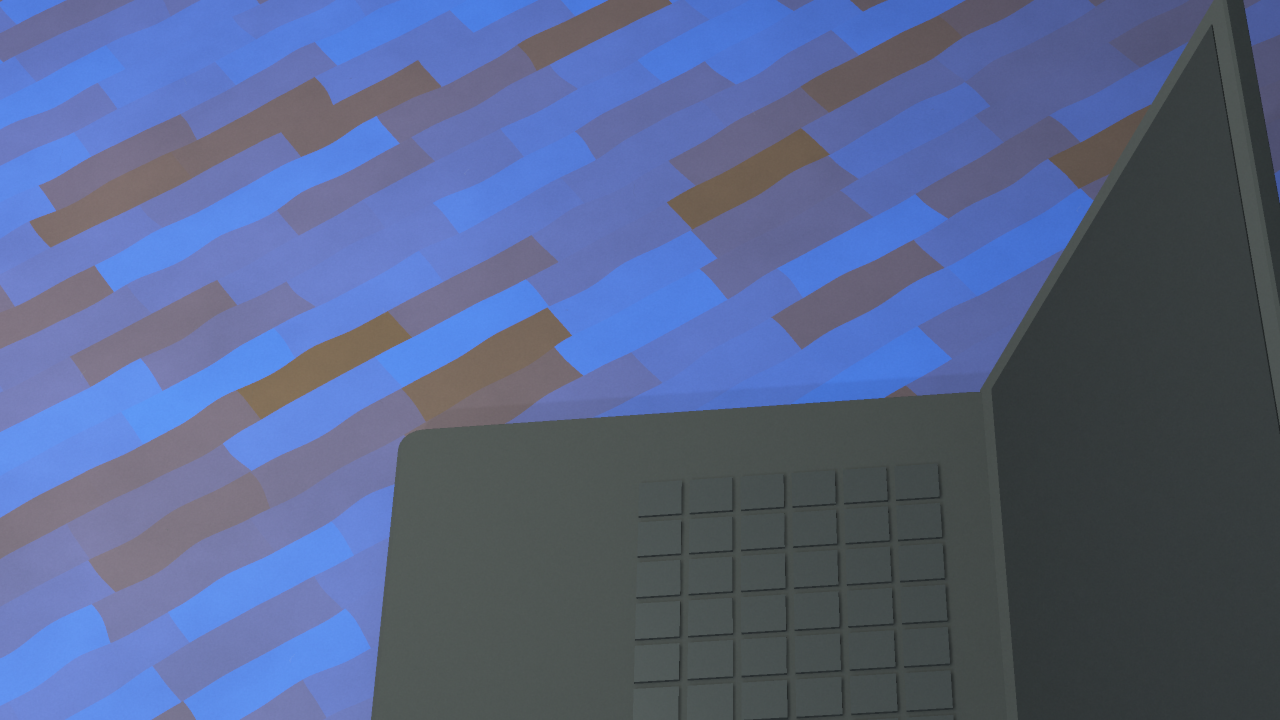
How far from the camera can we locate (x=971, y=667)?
1038 millimetres

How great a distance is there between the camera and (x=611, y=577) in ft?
3.56

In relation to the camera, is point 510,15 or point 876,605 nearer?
point 876,605

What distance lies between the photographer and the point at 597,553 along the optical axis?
109.4 centimetres

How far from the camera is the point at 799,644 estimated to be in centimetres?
105.3

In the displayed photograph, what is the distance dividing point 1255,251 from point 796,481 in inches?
9.81

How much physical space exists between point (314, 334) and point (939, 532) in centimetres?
28.1

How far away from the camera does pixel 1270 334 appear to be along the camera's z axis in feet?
2.89

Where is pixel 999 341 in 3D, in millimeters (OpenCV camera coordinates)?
(139, -7, 1157)

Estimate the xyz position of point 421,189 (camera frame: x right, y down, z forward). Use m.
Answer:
(-0.092, -0.072, 1.257)

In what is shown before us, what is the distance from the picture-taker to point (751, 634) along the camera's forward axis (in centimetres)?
106.0

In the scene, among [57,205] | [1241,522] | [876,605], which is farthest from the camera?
[57,205]

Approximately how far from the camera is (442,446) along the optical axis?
1.14m

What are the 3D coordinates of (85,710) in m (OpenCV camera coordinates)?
(-0.202, 0.128, 1.090)

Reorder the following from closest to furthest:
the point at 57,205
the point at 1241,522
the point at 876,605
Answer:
the point at 1241,522 < the point at 876,605 < the point at 57,205

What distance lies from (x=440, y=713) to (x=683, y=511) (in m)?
0.12

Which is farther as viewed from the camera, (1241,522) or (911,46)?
(911,46)

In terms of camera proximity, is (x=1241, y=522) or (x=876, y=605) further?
(x=876, y=605)

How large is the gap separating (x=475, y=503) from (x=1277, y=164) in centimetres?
35.6

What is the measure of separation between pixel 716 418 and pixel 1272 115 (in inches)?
10.87

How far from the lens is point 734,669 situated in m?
1.05

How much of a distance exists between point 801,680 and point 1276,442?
239 millimetres

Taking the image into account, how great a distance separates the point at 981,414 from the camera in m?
1.12
